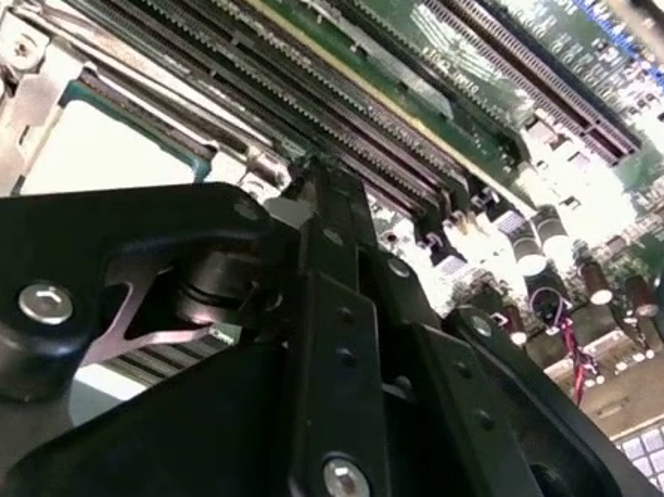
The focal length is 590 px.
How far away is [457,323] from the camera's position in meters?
0.119

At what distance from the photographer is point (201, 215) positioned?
0.106m

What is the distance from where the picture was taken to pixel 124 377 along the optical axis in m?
0.232

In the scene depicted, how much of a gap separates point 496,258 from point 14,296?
0.491 ft

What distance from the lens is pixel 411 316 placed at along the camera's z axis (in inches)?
4.38

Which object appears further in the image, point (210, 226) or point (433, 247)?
point (433, 247)

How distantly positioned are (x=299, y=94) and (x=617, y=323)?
121mm

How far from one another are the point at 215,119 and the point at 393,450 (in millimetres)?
103

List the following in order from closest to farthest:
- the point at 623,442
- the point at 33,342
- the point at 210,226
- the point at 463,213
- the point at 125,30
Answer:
the point at 33,342 → the point at 210,226 → the point at 125,30 → the point at 463,213 → the point at 623,442

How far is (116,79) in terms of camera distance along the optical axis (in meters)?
0.145

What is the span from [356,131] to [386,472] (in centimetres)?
10.2

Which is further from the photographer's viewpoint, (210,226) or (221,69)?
(221,69)

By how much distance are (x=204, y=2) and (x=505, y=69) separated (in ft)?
0.234

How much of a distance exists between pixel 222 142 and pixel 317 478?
112 millimetres

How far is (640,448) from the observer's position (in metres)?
0.180

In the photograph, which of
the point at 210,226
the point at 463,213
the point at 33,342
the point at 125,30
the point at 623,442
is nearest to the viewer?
the point at 33,342

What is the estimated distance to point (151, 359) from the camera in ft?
0.737

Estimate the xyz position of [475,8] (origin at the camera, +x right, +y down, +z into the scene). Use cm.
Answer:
(3.0, -5.1, 12.6)

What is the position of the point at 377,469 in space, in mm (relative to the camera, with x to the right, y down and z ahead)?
(5, 26, 69)

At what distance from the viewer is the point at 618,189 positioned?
0.171m

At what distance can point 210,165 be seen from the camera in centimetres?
16.0

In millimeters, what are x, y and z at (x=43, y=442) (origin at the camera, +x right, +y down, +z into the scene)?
(-34, 23, 68)

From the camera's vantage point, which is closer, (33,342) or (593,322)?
(33,342)
